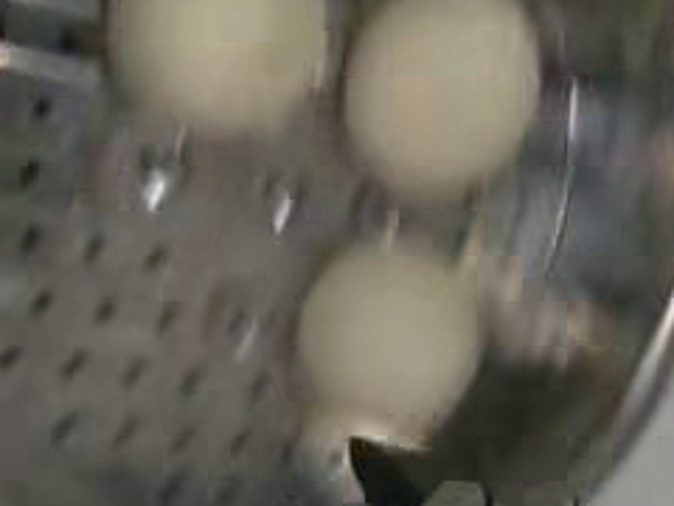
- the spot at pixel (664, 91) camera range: 375 millimeters
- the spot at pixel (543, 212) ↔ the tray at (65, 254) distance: 204 millimeters
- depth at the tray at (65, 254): 323 millimeters
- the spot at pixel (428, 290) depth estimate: 352 millimeters
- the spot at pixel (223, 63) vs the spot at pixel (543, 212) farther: the spot at pixel (543, 212)
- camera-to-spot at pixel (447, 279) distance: 362 millimeters
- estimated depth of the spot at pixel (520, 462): 374 millimeters
